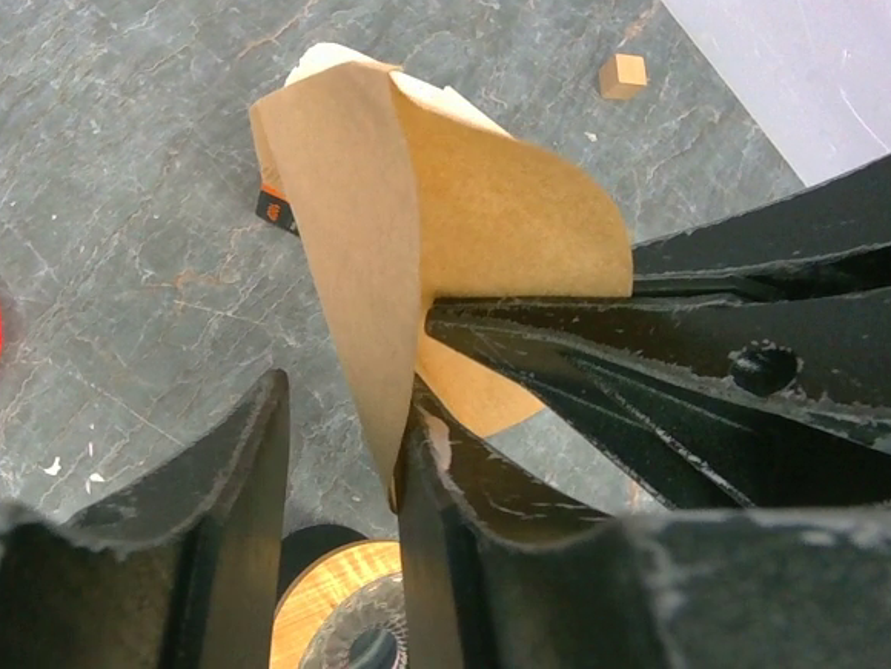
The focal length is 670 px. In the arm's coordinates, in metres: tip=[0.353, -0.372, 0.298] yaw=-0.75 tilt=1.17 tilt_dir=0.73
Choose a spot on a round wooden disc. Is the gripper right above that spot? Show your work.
Round wooden disc: pixel (366, 560)
Where the gripper would land: (249, 452)
Error right in the picture ≈ 0.039 m
Error up in the picture ≈ -0.051 m
Picture right, in the arm's axes = (cos(yaw), sin(yaw)) = (cos(-0.75), sin(-0.75)) = (0.732, -0.682)
Picture up, in the arm's axes = (-sin(yaw), cos(yaw)) = (0.682, 0.732)
Move = error right × picture right + error up × picture up = 0.039 × (0.732, -0.682) + (-0.051) × (0.682, 0.732) = (-0.006, -0.064) m
Goal = tip + move = (0.353, -0.372) + (-0.006, -0.064) = (0.347, -0.436) m
Distance to move = √((-0.006)² + (-0.064)²) = 0.064 m
Lined up (within 0.02 m)? 0.064 ≥ 0.02, so no
